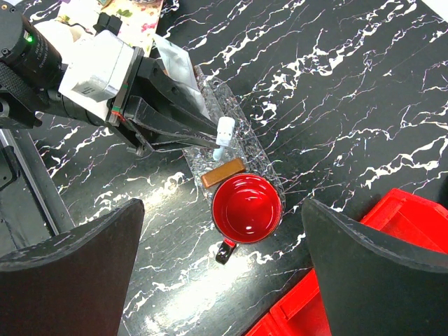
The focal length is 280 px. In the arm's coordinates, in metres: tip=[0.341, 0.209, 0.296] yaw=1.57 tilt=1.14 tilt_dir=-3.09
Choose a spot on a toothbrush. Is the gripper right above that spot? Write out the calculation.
Toothbrush: at (222, 132)
Going straight down, the gripper lands at: (247, 229)
Error right in the image ≈ -0.019 m
Error up in the image ≈ 0.103 m
Image right, in the arm's axes = (cos(yaw), sin(yaw)) = (cos(1.57), sin(1.57)) = (0.001, 1.000)
Image up, in the arm's axes = (-sin(yaw), cos(yaw)) = (-1.000, 0.001)
Move = error right · image right + error up · image up = -0.019 · (0.001, 1.000) + 0.103 · (-1.000, 0.001) = (-0.103, -0.019) m
Goal = tip + move = (0.341, 0.209) + (-0.103, -0.019) = (0.238, 0.190) m
Length of the move = √((-0.103)² + (-0.019)²) = 0.105 m
Lined up (within 0.02 m)? 0.105 ≥ 0.02, so no
